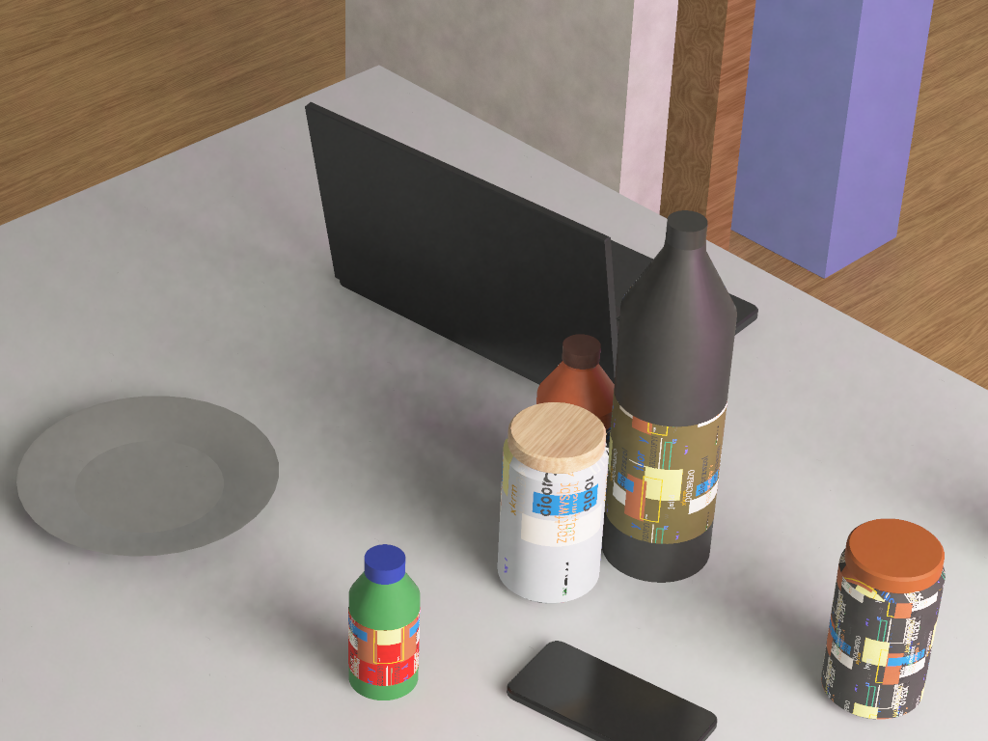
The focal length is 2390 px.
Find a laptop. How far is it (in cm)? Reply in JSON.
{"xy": [468, 253], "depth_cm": 206.2}
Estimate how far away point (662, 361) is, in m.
1.780
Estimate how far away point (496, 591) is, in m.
1.887
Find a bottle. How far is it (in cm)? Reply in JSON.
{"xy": [669, 410], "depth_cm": 180.4}
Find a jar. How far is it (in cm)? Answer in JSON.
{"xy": [883, 618], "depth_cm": 172.0}
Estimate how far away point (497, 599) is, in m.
1.879
